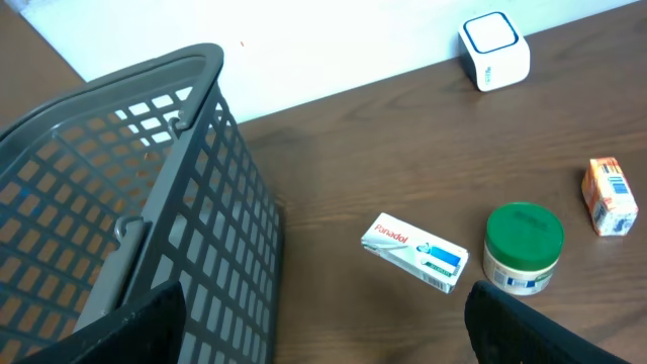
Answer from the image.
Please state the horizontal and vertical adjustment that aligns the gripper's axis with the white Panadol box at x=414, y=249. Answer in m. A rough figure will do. To center the white Panadol box at x=414, y=249 on the tool axis, the gripper moves 0.11 m right and 0.17 m down.
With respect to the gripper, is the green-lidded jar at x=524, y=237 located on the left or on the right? The answer is right.
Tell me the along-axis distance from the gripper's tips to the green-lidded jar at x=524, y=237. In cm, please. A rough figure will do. 18 cm or so.
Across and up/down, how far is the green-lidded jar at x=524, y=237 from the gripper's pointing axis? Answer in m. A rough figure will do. The sideways and vertical offset from the gripper's axis to the green-lidded jar at x=524, y=237 is 0.19 m right and 0.11 m down.
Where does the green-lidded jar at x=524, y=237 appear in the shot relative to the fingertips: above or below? In the shot, the green-lidded jar at x=524, y=237 is above the fingertips.
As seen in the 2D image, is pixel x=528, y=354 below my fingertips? Yes.
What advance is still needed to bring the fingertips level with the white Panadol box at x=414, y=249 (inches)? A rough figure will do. Estimated 10 in.
